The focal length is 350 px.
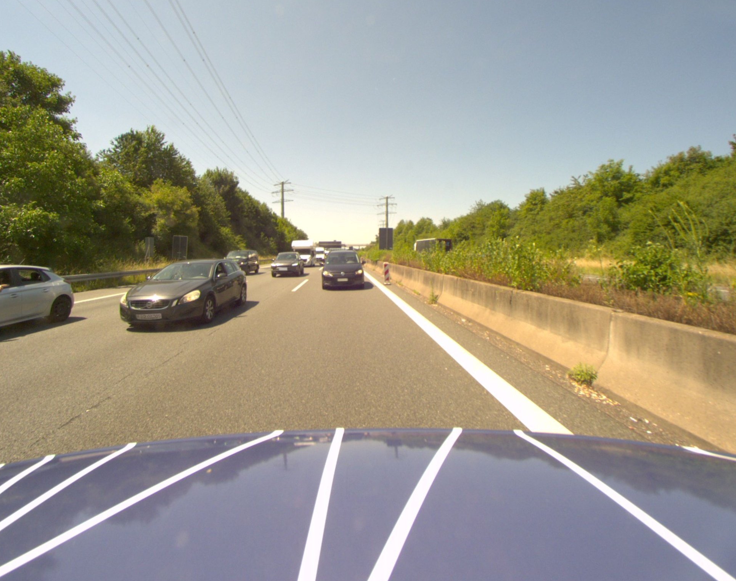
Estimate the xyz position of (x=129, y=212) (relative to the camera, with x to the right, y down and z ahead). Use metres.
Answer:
(-22.99, -7.52, 31.00)

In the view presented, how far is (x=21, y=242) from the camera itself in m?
16.5

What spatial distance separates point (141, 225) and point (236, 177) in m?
39.0

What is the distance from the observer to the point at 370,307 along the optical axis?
10.5m

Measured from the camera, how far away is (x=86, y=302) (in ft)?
40.6

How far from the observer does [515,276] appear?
5.95 metres

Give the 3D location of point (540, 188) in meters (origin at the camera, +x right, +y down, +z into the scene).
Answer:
(28.67, -17.34, 59.41)

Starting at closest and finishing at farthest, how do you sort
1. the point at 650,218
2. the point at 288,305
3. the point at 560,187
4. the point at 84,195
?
the point at 288,305 → the point at 84,195 → the point at 650,218 → the point at 560,187

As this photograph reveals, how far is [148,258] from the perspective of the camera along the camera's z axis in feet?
88.6

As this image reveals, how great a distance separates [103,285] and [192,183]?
25874mm

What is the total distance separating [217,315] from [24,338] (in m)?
3.94

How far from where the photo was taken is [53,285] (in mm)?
7896

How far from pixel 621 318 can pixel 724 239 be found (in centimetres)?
2894

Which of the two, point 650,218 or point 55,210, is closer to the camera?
point 55,210

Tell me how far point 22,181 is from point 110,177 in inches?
538

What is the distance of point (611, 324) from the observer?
4.25 meters

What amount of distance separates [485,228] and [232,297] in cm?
6651

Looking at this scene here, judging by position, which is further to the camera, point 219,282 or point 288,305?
point 288,305

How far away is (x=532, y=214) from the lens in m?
51.2

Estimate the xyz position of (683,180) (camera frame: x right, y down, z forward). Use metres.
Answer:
(31.59, -11.29, 36.80)

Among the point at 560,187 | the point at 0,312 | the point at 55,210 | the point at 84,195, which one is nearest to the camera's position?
the point at 0,312

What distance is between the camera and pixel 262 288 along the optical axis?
16.0m

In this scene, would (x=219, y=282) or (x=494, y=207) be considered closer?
(x=219, y=282)
